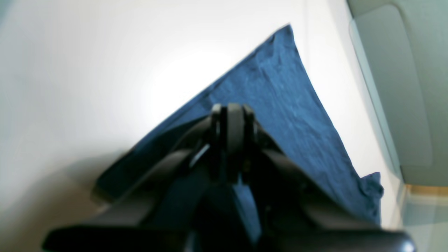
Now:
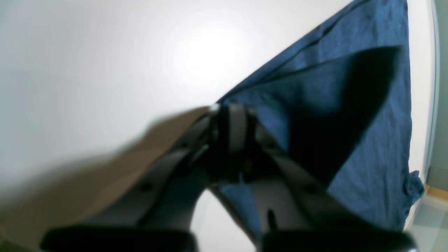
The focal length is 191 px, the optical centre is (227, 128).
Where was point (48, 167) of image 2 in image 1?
[14, 209]
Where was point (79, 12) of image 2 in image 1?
[31, 119]
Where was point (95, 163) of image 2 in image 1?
[44, 203]
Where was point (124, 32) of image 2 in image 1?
[59, 123]
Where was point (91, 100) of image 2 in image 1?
[40, 165]
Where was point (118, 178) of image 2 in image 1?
[60, 211]
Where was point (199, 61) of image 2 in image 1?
[113, 128]
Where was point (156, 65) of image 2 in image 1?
[82, 137]
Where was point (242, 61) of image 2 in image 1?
[148, 121]
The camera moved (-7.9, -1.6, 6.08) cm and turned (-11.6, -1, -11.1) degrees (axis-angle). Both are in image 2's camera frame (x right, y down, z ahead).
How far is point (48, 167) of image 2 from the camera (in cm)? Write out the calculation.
Same point in image 1: (14, 209)
Lens distortion: too large to triangulate
Estimated depth ≈ 7.7 cm
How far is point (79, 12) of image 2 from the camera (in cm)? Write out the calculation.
Same point in image 1: (31, 119)
Lens distortion: small
Without the rotation = (31, 119) rotated by (11.6, 1, 11.1) degrees = (37, 41)
Disparity in x = 37 - 79 = -42 px
Pixels from centre = 37 - 227 = -190 px
Depth = (focal length × move right - pixels from centre × move ahead) / disparity = (191 × (-7.9) - (-190) × 6.08) / (-42) = (-1508.9 - (-1155.2)) / (-42) = -353.7 / (-42) = 8.4 cm
